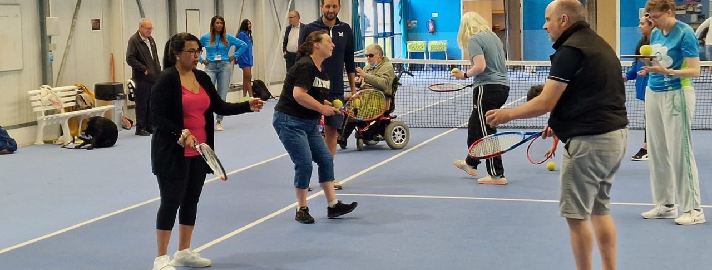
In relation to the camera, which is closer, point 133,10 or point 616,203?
point 616,203

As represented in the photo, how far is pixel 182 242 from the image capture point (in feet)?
16.6

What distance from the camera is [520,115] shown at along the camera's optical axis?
398cm

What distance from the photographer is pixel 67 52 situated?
12.0 metres

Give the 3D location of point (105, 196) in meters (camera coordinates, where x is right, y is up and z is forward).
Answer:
(-2.10, -0.52, 7.37)

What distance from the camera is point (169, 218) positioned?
15.8 feet

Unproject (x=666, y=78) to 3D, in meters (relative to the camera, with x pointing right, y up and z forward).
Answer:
(2.05, 0.37, 5.80)

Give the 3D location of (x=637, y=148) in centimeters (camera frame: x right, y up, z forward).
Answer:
(306, -15, 955)

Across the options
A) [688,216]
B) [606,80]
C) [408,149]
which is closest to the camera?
[606,80]

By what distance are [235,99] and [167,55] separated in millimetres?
11865

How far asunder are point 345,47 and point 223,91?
237 inches

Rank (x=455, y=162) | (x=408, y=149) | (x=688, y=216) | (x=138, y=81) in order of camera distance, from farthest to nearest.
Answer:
(x=138, y=81)
(x=408, y=149)
(x=455, y=162)
(x=688, y=216)

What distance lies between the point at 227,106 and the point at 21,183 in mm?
3825

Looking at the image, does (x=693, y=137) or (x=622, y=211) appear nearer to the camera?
(x=622, y=211)

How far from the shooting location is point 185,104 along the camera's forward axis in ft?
15.8

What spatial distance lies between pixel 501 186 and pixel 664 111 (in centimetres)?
194

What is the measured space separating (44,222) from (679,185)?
447 centimetres

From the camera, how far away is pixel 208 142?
4.97m

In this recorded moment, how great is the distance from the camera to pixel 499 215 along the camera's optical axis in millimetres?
6312

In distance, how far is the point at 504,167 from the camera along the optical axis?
28.0 feet

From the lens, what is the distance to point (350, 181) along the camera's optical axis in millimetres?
7898

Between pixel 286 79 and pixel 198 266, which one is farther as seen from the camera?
pixel 286 79

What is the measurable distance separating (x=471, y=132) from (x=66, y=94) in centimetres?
624
